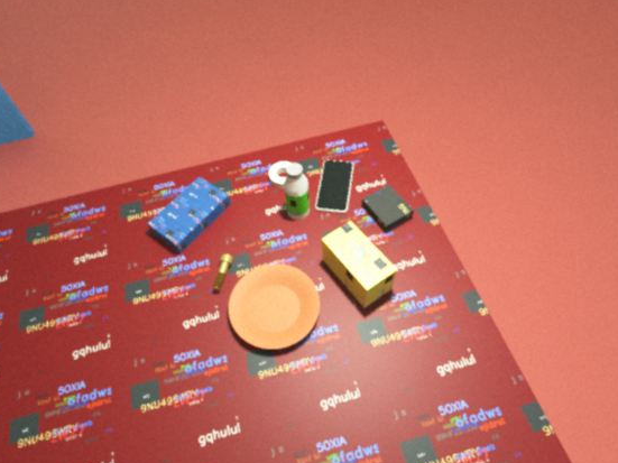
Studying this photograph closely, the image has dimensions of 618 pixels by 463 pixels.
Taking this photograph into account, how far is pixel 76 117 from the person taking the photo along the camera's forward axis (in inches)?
87.12

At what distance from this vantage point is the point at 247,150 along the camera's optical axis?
2040 mm

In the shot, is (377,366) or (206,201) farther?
(206,201)

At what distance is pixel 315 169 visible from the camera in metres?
1.046

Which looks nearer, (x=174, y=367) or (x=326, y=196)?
(x=174, y=367)

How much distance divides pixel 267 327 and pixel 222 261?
0.164 metres

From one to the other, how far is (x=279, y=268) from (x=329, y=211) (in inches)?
6.96

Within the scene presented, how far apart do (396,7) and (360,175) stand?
6.510 ft

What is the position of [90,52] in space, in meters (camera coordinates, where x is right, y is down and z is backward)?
(-1.235, -1.013, -2.505)

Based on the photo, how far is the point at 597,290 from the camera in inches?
63.47

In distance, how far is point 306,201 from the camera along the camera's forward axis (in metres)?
0.935

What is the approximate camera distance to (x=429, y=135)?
6.714 ft

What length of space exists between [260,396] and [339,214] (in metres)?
0.402

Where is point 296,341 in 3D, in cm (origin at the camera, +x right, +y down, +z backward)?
(-2.2, 19.4, -80.3)

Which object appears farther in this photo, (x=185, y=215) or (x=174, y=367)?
(x=185, y=215)

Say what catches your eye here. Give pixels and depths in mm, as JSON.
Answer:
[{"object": "box", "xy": [358, 264], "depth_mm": 821}, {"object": "phone", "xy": [334, 186], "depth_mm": 1007}, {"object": "bolt", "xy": [222, 270], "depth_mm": 888}]

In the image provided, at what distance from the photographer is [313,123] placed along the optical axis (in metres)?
2.116

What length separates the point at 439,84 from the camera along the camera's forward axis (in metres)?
2.227
